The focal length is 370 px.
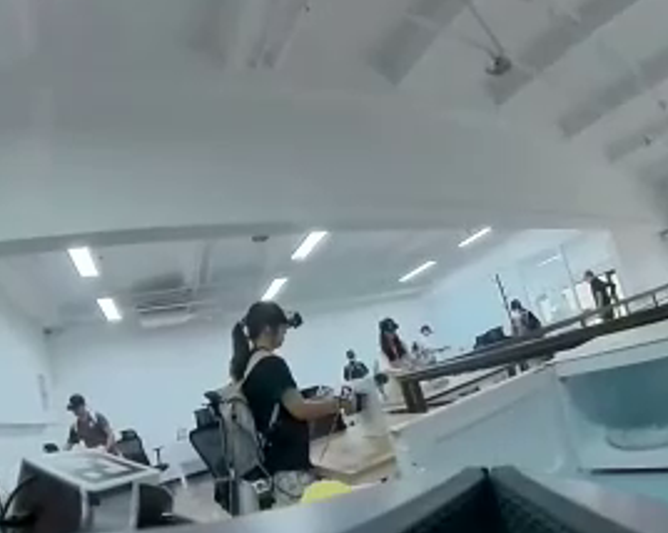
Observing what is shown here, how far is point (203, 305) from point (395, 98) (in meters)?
4.67

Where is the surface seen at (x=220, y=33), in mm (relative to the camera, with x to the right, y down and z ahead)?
(-949, -1703, 2769)

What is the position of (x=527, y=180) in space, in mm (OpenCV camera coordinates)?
(2186, -1061, 3962)

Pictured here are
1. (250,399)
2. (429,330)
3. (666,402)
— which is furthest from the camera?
(429,330)

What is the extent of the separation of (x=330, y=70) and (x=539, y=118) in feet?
9.53

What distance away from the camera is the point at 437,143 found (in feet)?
11.80

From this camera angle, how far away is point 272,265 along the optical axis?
236.82 inches

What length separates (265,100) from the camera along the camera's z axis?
3.01 metres

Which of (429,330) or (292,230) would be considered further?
(429,330)

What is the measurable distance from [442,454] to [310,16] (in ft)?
10.43

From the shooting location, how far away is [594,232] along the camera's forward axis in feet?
14.70

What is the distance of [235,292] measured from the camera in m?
6.43

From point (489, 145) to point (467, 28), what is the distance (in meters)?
1.45

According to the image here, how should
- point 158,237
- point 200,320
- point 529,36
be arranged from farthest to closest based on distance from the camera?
point 200,320, point 529,36, point 158,237

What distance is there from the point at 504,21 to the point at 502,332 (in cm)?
351.1

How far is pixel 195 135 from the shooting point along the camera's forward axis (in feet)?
8.88

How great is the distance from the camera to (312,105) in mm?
3167

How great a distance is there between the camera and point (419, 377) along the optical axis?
7.976 feet

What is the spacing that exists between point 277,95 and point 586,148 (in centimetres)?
454.8

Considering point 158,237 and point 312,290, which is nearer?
point 158,237

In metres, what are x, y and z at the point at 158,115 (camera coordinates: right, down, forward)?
(-1.253, -1.007, 2.652)

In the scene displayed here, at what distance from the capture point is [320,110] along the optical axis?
318.0cm

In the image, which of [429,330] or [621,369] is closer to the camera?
[621,369]
